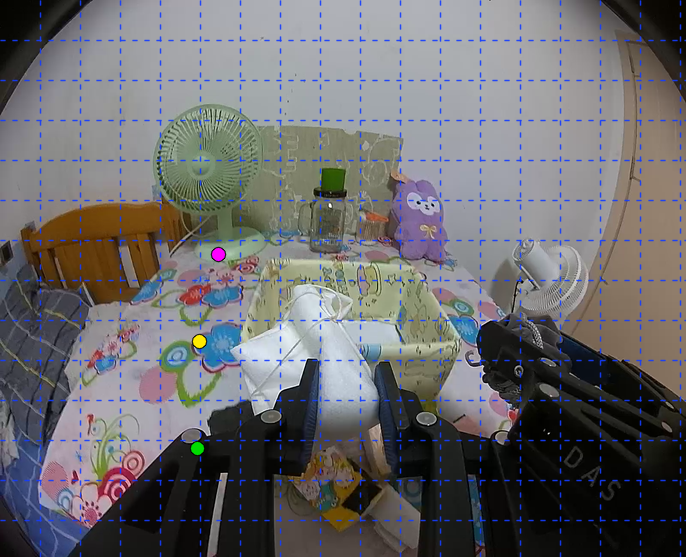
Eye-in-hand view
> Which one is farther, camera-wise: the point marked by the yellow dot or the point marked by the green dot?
the point marked by the yellow dot
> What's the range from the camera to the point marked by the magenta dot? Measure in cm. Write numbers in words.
fifty-one centimetres
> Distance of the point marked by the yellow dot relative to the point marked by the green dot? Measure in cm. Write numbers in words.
thirty centimetres
